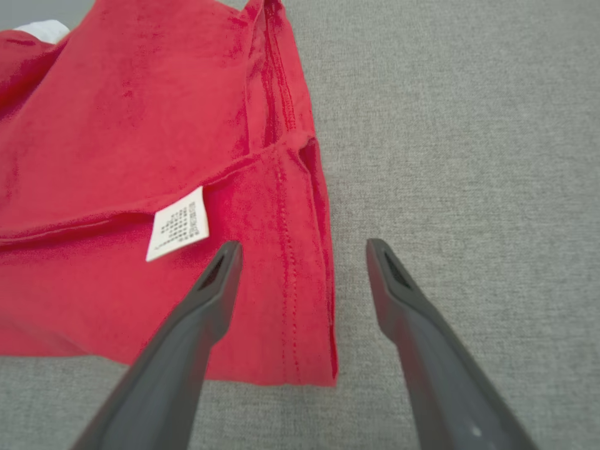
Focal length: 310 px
> Less than 80 mm from the camera: is that where the small white printed care label located at column 177, row 224 is? Answer yes or no.
no
> Is point column 504, row 178 in excess of 260 mm from the lens? Answer yes or no.
no
> For my depth test, please say which of the bare grey fabric-covered desk located at column 517, row 155 and the red cotton garment located at column 80, row 137 is the farther object.
the red cotton garment
> Compare point column 412, row 307 with point column 516, row 212: which one is closer to the camera?
point column 412, row 307
